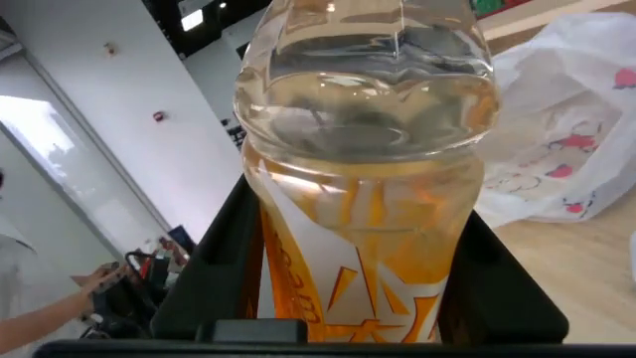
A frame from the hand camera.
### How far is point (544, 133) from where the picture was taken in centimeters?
The distance from the camera to point (544, 133) is 55 centimeters.

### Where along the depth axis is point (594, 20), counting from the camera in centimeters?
Measured from the camera, point (594, 20) is 40 centimeters away.

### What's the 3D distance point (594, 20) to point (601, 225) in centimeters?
Point (594, 20) and point (601, 225) sit about 25 centimeters from each other.

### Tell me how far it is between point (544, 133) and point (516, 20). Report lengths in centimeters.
Between point (544, 133) and point (516, 20), the distance is 24 centimeters.

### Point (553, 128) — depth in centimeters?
In camera coordinates, point (553, 128) has a depth of 55 centimeters.

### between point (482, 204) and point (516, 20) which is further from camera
Comparing point (482, 204) with point (516, 20), the object at greater depth is point (516, 20).

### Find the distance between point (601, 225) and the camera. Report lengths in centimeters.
The photo places point (601, 225) at a depth of 35 centimeters.

